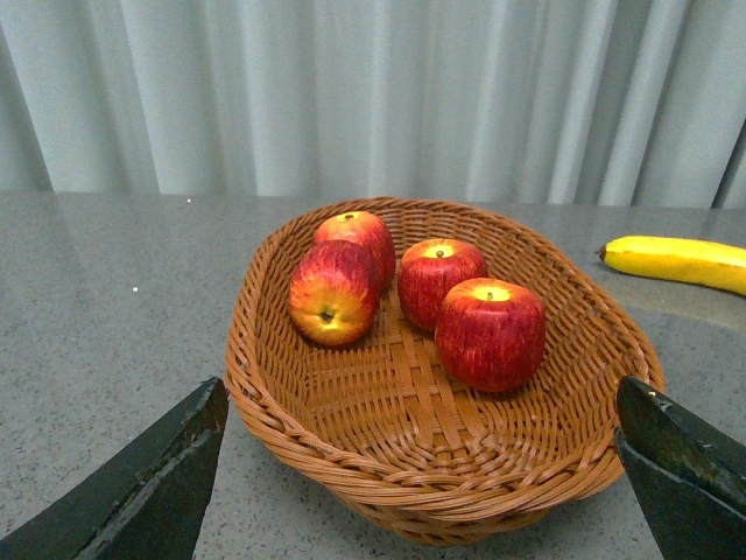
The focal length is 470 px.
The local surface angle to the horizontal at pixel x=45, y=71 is 86 deg.
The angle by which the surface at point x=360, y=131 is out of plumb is 0 deg.
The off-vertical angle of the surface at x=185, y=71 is 1 deg.
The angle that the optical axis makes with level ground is 29 deg.
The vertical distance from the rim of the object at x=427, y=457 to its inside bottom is 0.059 m.
